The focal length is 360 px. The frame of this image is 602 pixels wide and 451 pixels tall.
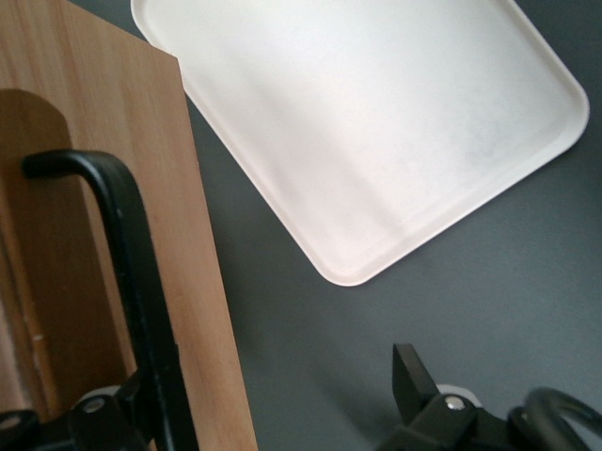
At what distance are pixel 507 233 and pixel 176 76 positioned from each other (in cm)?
29.9

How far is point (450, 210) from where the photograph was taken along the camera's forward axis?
13.20 inches

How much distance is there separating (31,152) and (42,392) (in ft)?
0.259

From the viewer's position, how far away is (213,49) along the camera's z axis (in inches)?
14.52

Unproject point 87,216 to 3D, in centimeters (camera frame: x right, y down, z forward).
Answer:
(-8.4, -0.4, 13.9)

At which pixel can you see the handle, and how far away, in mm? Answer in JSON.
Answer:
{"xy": [131, 255], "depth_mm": 107}

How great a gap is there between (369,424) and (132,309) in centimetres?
36.9

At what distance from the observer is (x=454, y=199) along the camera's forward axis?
1.090 feet

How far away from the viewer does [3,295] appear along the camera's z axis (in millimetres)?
108

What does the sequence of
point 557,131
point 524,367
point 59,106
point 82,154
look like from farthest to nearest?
point 524,367 → point 557,131 → point 59,106 → point 82,154

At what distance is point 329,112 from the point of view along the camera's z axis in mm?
349

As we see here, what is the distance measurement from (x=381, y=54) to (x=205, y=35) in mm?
181

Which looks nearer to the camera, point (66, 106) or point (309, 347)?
point (66, 106)

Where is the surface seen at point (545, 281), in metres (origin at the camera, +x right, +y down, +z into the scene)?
(0.217, 0.050, 0.325)

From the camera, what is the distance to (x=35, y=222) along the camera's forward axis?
0.390 ft

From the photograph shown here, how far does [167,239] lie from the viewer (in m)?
0.183

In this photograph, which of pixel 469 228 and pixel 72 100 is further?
pixel 469 228

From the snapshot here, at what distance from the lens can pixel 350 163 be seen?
0.352 metres
